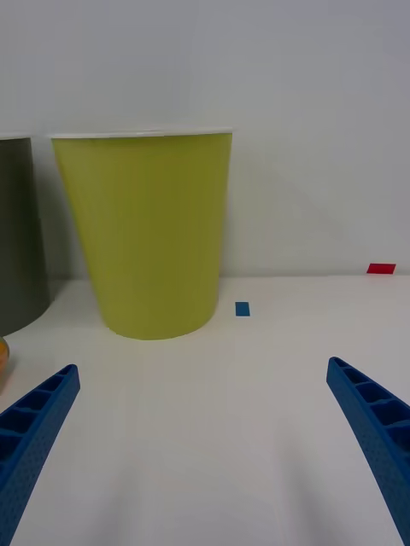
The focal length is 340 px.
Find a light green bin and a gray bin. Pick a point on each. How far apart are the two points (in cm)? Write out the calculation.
Light green bin: at (146, 231), depth ≈ 33.3 cm
Gray bin: at (18, 231), depth ≈ 39.3 cm
Gap across the image ≈ 16.2 cm
Depth gap = 39.3 - 33.3 = 6.0 cm
Total distance = √(gap across the image² + depth gap²) = √(16.2² + 6.0²) = 17.3 cm
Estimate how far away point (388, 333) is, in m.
0.406
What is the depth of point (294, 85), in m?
0.429
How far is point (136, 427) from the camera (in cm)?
28.7
